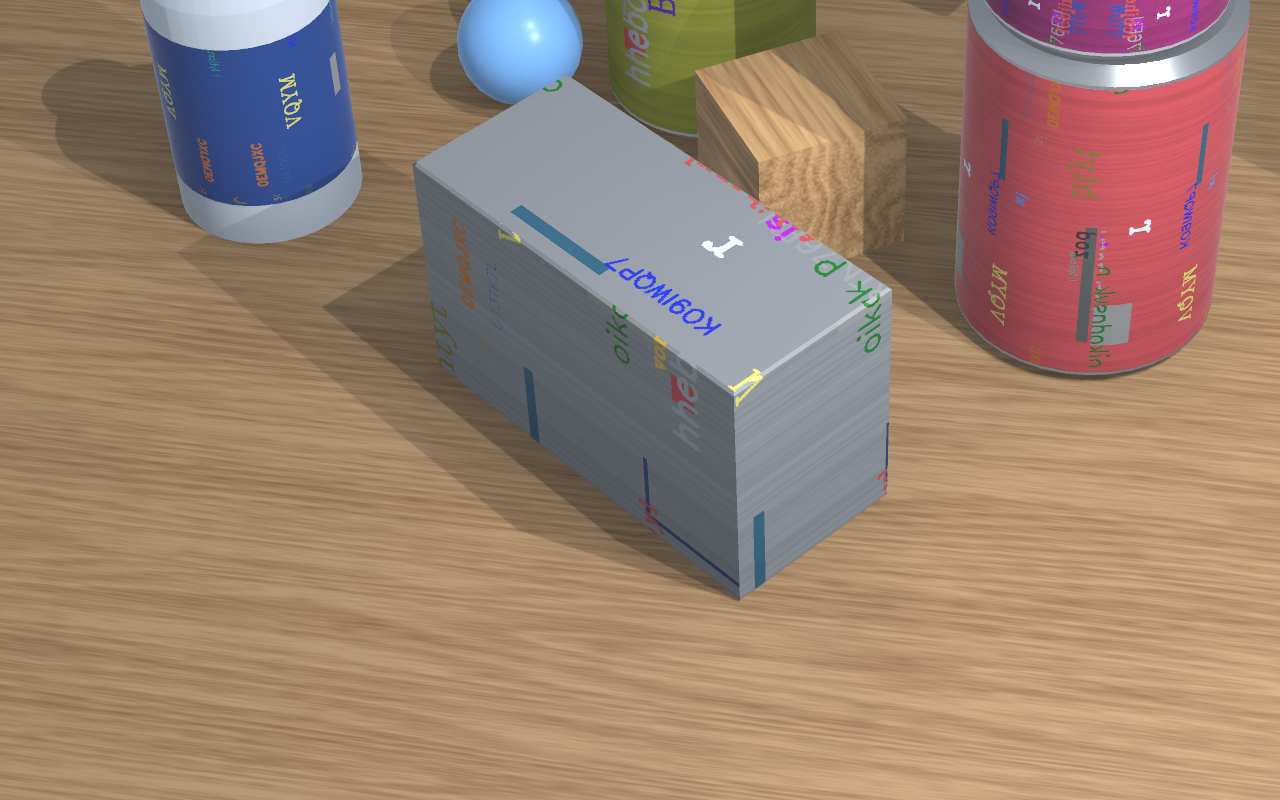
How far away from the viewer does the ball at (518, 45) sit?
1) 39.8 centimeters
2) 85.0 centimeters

2

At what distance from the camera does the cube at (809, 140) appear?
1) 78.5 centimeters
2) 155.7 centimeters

1

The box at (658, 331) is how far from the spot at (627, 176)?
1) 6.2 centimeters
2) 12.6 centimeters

1

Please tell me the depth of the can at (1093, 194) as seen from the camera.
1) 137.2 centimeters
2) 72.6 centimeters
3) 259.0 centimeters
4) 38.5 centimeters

2

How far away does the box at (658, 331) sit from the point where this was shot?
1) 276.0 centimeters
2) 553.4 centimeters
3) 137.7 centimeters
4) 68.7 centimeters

4

